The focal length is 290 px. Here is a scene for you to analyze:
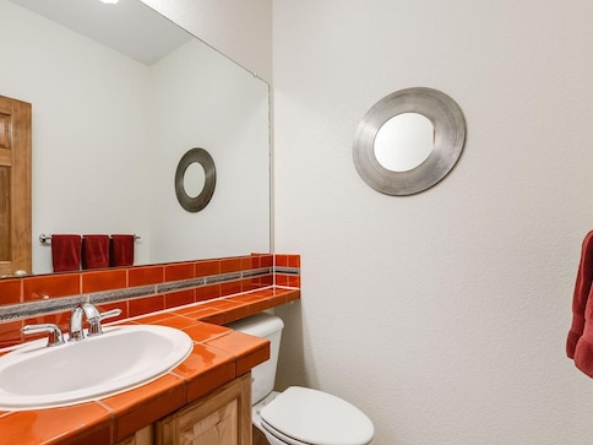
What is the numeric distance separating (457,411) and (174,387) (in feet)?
3.87

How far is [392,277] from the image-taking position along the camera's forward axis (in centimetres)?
132

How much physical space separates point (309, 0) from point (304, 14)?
0.06 metres

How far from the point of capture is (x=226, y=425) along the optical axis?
0.69 meters

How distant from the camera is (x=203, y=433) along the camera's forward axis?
0.63 metres

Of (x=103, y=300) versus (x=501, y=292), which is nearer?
(x=103, y=300)

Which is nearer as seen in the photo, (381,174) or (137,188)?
(137,188)

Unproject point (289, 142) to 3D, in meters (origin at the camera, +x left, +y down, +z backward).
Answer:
(0.05, -0.43, -1.61)

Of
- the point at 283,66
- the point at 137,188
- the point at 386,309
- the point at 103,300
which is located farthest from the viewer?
the point at 283,66

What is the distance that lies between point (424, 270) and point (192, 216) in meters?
1.05

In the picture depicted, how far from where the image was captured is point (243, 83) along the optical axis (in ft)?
5.15

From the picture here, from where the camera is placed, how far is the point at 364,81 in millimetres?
1405

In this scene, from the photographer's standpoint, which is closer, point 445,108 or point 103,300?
point 103,300

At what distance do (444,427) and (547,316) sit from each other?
0.60m

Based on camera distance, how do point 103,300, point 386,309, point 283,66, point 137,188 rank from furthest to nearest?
point 283,66 > point 386,309 > point 137,188 > point 103,300

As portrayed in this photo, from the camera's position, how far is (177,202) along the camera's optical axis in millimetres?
1243

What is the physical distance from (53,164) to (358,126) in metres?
1.21

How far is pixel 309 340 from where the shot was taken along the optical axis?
1518mm

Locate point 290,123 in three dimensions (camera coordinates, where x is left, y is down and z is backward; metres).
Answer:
(0.04, -0.54, -1.61)

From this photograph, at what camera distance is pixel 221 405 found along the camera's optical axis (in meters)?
0.67

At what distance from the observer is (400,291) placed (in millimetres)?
1298

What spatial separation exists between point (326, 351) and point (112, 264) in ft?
3.54

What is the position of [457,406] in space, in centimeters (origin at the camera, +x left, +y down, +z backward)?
(-64, 75, -119)
